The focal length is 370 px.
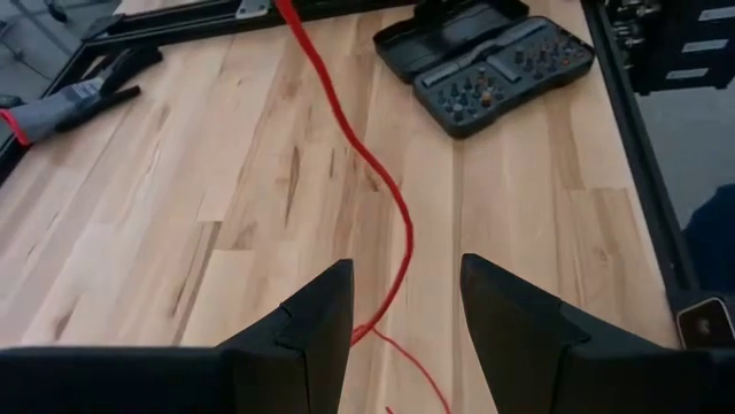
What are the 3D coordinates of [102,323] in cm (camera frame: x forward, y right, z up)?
(34.0, -24.8, -10.5)

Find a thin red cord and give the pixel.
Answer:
[365, 151]

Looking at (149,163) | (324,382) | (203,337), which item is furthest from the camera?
(149,163)

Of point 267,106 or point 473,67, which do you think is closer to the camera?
point 473,67

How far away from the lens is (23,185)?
0.478 meters

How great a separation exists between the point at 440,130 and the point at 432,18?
0.172 metres

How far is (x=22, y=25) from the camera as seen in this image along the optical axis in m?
2.766

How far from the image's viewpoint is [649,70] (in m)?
0.514

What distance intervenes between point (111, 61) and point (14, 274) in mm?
350

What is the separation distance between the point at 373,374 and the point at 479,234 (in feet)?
0.445

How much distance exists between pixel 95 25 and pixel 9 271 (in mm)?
450

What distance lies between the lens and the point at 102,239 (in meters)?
0.395

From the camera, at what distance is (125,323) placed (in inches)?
13.18

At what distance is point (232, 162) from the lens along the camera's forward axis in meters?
0.411

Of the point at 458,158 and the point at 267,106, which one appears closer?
the point at 458,158

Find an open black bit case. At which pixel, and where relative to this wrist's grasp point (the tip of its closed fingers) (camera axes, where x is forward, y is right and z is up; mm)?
(482, 58), offset (265, 104, 173)

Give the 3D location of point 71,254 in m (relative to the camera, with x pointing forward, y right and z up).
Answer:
(0.395, -0.321, -0.047)

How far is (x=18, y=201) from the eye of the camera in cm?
46.4

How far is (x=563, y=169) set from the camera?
1.029 ft
